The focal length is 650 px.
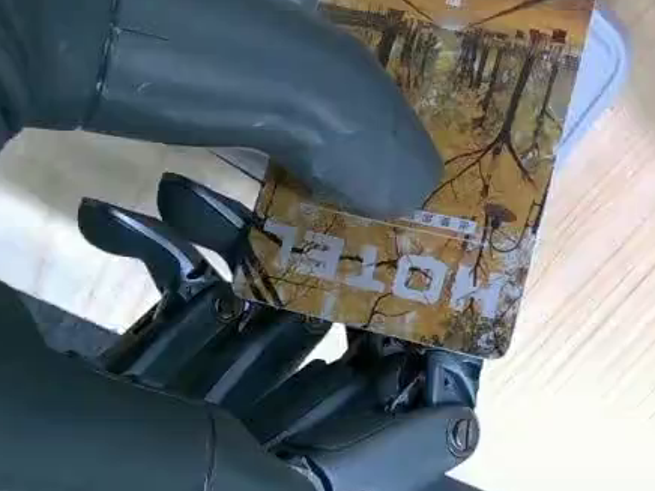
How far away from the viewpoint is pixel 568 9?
0.412 feet

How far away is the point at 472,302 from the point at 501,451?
0.571ft

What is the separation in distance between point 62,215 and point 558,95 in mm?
149

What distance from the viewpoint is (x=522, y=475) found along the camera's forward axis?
27.9cm

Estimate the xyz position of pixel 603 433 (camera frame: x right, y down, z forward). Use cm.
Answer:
(12.6, 8.6, 27.9)

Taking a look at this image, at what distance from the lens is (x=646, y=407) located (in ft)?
0.907

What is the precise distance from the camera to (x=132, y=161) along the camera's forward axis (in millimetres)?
202

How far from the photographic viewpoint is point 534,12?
12.6 cm

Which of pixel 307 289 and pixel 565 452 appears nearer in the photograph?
pixel 307 289

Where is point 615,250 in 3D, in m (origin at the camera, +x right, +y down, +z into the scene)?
(0.110, 0.002, 0.235)

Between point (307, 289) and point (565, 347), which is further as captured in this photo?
point (565, 347)

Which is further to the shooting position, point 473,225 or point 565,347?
point 565,347

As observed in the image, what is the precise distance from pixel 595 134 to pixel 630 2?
4.2cm

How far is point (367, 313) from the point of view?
126 millimetres

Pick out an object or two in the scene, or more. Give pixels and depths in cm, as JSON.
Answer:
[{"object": "card", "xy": [478, 128], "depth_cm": 12.4}]

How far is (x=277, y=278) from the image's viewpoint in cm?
13.2

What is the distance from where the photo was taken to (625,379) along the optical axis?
266 millimetres
